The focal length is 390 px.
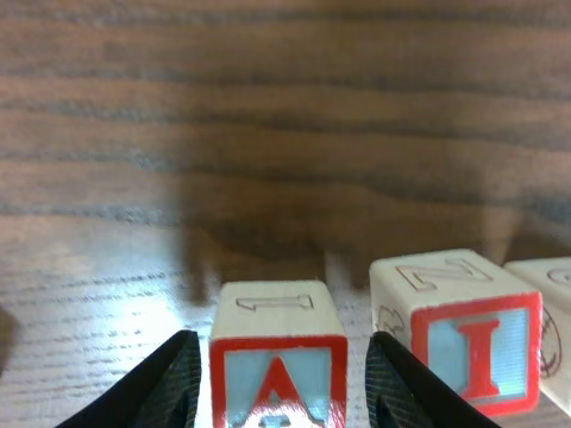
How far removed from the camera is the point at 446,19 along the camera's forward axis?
0.098 meters

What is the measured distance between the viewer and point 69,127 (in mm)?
97

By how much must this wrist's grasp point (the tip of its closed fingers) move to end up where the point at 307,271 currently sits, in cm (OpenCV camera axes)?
(0.8, -1.8, 1.4)

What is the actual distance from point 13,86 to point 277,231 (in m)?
0.076

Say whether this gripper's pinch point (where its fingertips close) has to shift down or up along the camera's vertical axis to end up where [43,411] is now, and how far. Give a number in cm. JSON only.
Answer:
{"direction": "down", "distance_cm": 2.5}

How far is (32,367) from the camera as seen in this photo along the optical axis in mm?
110

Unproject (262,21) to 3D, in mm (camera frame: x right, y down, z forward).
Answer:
(-6, -48, 95)

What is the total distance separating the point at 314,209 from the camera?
0.106 meters

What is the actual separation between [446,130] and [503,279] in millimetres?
41

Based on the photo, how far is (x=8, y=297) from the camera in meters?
0.105

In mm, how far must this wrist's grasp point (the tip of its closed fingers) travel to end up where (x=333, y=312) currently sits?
17

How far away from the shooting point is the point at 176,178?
10.2 centimetres

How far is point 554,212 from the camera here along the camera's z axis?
11.1 centimetres

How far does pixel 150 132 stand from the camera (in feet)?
0.324

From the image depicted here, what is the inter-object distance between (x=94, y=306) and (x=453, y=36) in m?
0.121

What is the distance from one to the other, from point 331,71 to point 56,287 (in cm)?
9.4

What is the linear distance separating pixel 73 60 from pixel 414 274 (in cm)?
10.0

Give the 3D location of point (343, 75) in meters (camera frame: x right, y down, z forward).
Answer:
(0.015, -0.036, 0.099)

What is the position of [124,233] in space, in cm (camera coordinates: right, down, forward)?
(-4.4, 0.5, 10.4)

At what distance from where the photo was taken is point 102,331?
4.29 inches

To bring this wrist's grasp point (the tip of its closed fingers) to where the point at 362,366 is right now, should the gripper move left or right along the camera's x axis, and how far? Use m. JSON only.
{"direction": "right", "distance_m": 0.026}
